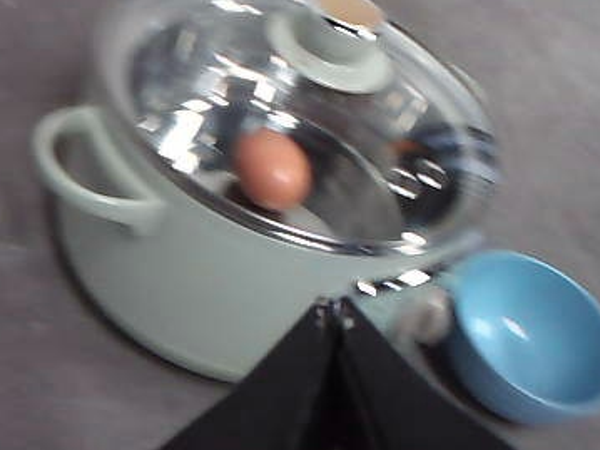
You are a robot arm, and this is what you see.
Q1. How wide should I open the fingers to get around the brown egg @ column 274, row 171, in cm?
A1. 4.4

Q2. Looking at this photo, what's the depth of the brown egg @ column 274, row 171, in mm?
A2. 452

